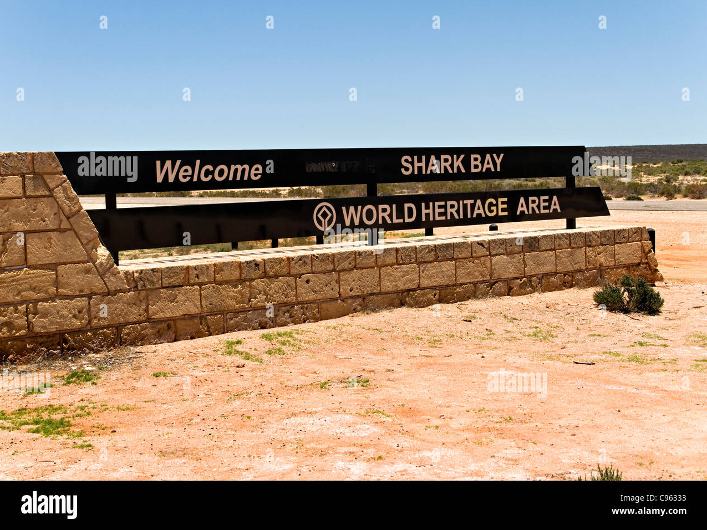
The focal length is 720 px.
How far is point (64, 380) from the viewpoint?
23.4 ft

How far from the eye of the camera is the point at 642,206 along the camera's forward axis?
1213 inches

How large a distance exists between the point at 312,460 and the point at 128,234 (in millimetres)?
4448

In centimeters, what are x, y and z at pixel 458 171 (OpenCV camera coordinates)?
(161, -144, 1098)

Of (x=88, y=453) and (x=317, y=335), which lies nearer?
(x=88, y=453)

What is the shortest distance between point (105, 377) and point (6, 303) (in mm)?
1251

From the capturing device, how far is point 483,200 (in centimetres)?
1130

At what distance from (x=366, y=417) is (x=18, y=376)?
363 cm

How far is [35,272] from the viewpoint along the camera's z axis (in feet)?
24.2

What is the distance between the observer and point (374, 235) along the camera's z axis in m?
10.2

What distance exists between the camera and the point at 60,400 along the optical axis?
6626mm

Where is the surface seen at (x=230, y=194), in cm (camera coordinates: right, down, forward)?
(-957, -550, 5591)

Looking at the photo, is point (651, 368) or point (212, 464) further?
point (651, 368)

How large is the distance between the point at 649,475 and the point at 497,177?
7274 mm

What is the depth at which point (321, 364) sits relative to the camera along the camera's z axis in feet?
25.6

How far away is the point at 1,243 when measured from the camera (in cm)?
722

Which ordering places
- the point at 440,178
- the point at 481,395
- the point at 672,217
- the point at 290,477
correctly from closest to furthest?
the point at 290,477
the point at 481,395
the point at 440,178
the point at 672,217

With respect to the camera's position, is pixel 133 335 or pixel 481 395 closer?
pixel 481 395

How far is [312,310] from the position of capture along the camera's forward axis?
918 cm

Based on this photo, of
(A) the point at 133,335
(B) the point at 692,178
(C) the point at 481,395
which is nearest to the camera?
(C) the point at 481,395

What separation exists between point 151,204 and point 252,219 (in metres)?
32.3

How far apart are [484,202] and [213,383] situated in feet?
19.2

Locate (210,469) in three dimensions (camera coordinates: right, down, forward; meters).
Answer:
(-0.97, 1.39, 4.91)
